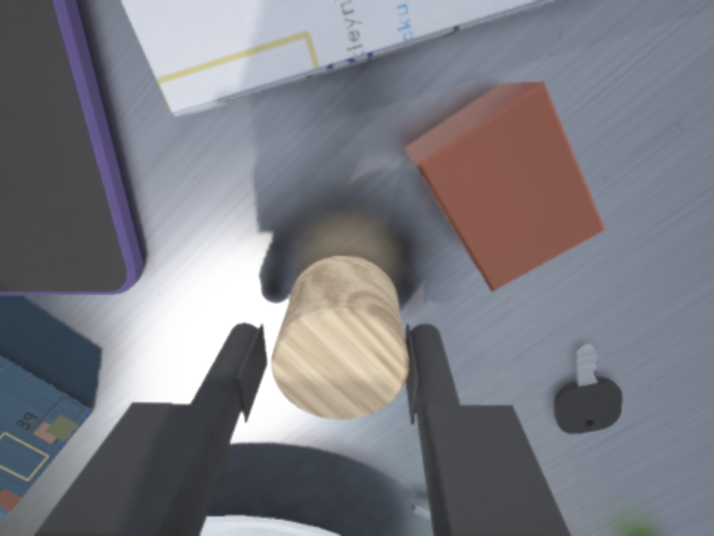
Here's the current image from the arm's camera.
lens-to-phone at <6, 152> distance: 12 cm.
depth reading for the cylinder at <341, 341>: 11 cm.
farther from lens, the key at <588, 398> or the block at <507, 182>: The key.
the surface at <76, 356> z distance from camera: 16 cm.
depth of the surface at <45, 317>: 15 cm.
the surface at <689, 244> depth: 14 cm.
